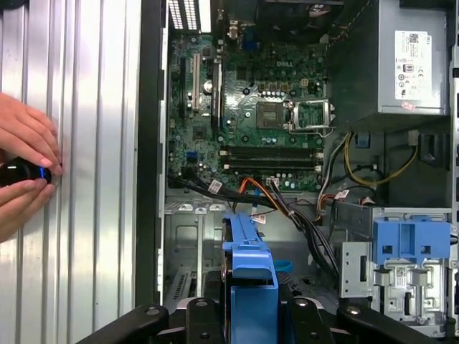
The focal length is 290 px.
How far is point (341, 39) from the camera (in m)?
0.408
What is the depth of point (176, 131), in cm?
44.2
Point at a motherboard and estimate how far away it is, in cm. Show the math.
Position in the image: (247, 107)
Opposite edges: (242, 177), (250, 49)
Span in the image = sqrt((250 - 242)^2 + (177 - 49)^2) = 128 px
Real span: about 20.4 cm
Depth = focal length * real span / span in the image = 290 * 20.4 / 128 = 46.2 cm
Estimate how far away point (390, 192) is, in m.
0.439
